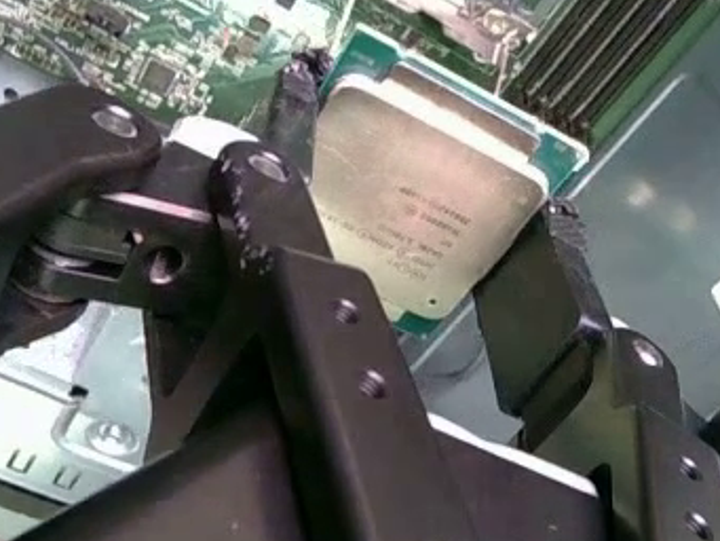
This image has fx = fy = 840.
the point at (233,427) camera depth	7.8 cm.
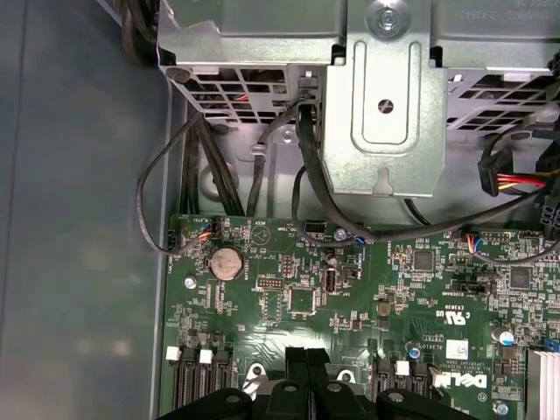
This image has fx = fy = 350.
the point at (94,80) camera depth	14.5 cm.
